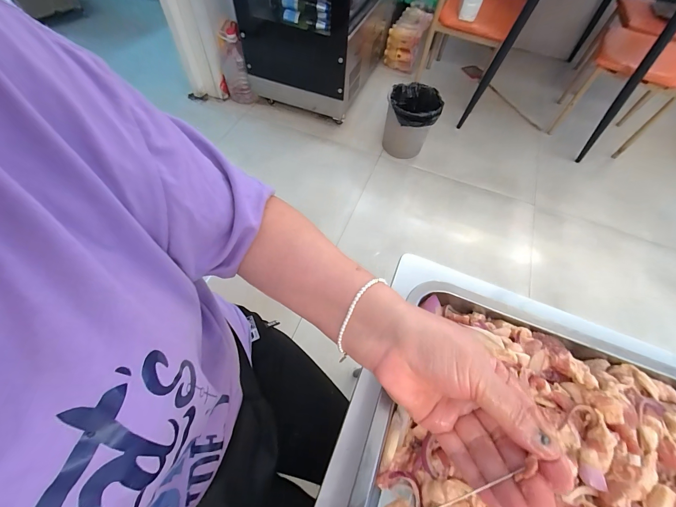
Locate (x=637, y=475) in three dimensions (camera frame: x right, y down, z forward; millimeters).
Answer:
(219, 162, 216)

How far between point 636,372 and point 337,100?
156.7 centimetres

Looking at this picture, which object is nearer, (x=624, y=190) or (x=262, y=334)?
(x=262, y=334)

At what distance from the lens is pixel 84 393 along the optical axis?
155mm

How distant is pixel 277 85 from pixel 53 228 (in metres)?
1.67

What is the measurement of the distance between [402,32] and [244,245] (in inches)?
84.89

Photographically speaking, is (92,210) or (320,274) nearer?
(92,210)

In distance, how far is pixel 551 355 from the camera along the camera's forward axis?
0.893 feet

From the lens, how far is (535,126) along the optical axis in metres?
1.84

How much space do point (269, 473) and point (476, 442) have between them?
12.28 inches

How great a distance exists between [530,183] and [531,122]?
676 mm

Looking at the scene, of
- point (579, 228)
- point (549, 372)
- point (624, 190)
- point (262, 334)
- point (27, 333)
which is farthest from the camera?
point (624, 190)

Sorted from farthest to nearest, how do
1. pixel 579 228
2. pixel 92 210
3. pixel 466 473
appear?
pixel 579 228, pixel 466 473, pixel 92 210

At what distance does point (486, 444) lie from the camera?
203mm

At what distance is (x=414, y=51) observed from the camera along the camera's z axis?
1.94m

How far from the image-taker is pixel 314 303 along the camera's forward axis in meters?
0.26

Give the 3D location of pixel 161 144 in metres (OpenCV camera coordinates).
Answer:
(-0.118, -0.073, 0.198)

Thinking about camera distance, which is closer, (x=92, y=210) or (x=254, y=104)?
(x=92, y=210)

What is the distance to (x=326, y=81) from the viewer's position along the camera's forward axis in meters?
1.46

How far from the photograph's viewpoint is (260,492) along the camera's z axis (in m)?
0.37

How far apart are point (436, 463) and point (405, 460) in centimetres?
2.9

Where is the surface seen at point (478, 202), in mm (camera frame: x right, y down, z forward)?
(672, -242, 1418)

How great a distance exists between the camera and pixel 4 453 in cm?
13.6
